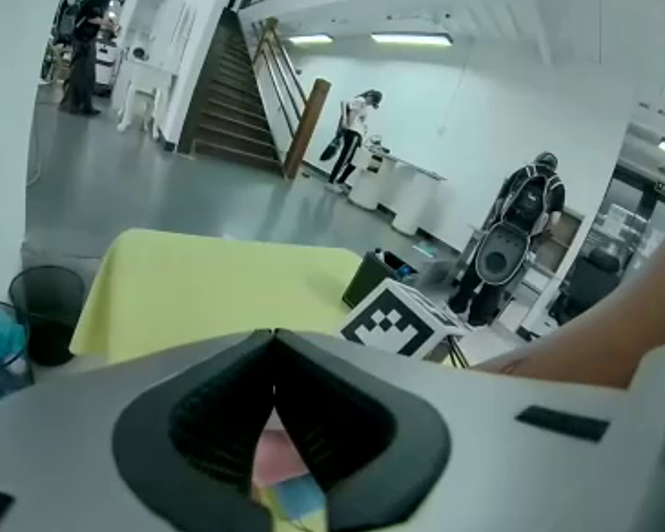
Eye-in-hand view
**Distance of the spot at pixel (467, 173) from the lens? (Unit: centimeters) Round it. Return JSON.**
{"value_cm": 300}

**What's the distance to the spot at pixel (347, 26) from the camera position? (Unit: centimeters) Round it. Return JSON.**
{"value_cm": 330}

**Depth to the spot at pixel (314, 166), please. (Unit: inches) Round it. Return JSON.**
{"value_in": 159}

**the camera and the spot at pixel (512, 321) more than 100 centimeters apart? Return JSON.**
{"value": true}

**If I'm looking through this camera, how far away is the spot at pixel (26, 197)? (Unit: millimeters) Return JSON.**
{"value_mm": 715}

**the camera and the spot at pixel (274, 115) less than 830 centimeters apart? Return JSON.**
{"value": true}

